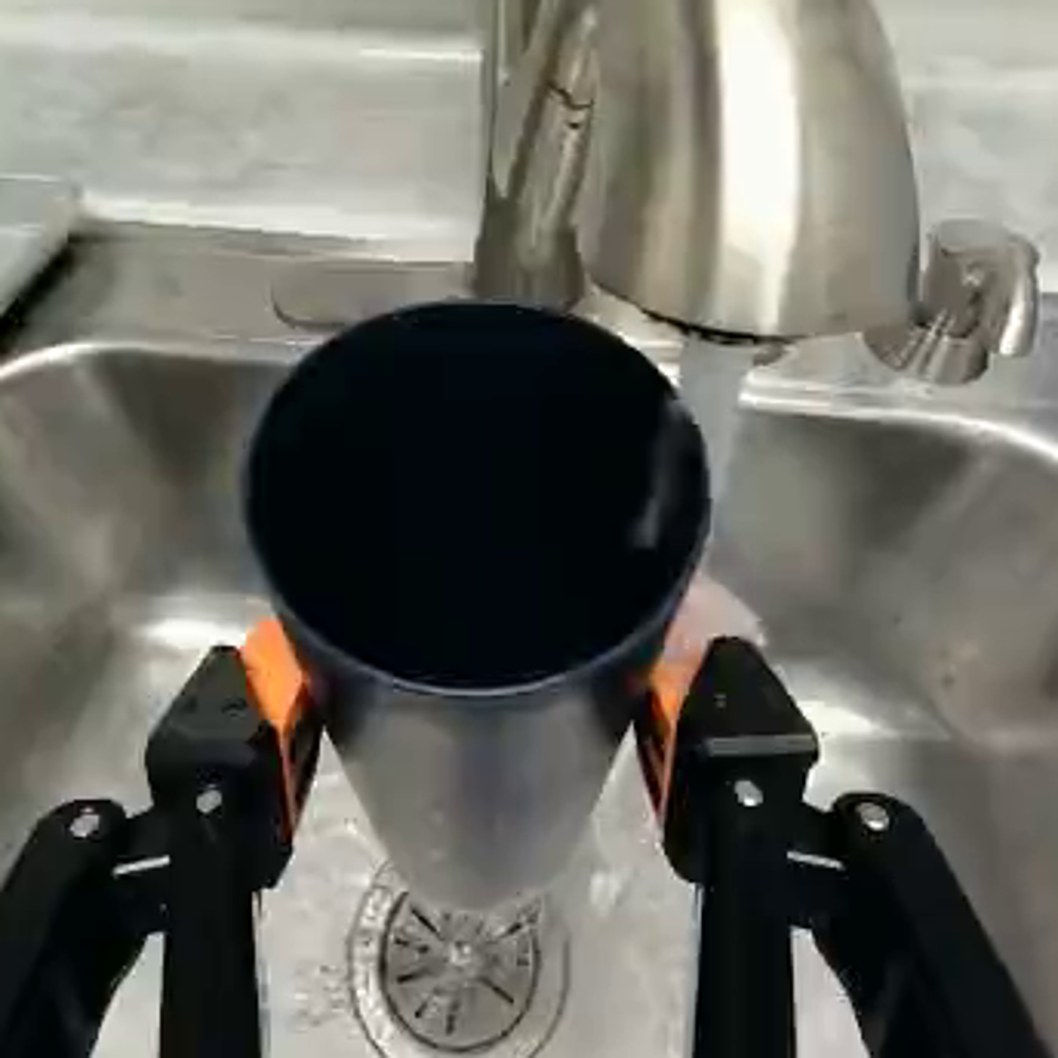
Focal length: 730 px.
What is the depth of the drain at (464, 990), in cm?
36.2
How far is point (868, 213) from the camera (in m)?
0.101
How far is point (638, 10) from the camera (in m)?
0.113
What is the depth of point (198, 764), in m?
0.120
